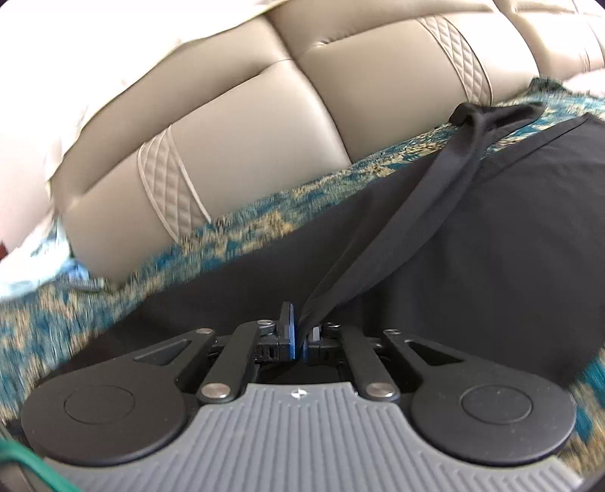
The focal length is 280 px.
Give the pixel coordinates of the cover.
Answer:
[296, 259]

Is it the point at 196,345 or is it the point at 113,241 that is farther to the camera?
the point at 113,241

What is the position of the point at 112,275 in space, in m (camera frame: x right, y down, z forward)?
(-0.426, 0.082, 0.537)

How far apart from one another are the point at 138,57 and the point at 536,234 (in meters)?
0.754

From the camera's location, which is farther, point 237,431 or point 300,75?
point 300,75

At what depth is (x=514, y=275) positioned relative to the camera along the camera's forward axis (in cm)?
14.5

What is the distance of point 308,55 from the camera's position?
0.494m

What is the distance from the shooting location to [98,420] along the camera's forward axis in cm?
3.8

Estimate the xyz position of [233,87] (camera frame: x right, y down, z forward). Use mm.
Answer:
(-135, -305, 503)

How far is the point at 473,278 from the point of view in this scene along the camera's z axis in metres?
0.159

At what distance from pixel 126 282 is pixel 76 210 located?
0.228 metres

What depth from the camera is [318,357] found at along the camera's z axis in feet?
0.312

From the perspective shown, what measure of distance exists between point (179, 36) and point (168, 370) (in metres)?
0.660

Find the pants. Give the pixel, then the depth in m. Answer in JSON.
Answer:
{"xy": [492, 257], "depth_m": 0.163}

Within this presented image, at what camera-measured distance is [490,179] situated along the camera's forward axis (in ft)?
0.731

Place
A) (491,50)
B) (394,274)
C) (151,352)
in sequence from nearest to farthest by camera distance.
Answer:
(151,352)
(394,274)
(491,50)

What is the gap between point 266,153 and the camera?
495 mm

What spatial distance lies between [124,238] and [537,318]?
2.125 ft

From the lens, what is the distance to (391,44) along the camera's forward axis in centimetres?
45.5
